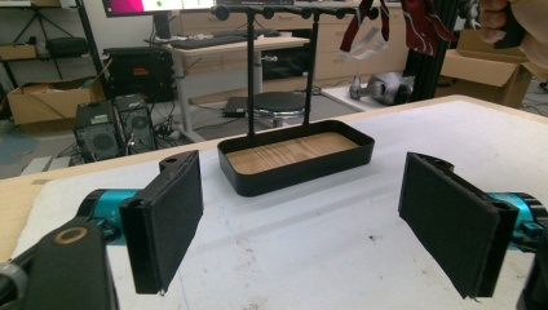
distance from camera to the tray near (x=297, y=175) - 338 mm.
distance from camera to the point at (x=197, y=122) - 2246 mm.
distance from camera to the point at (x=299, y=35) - 2679 mm.
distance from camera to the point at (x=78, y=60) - 2589 mm.
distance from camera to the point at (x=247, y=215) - 293 mm.
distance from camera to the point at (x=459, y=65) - 1617 mm.
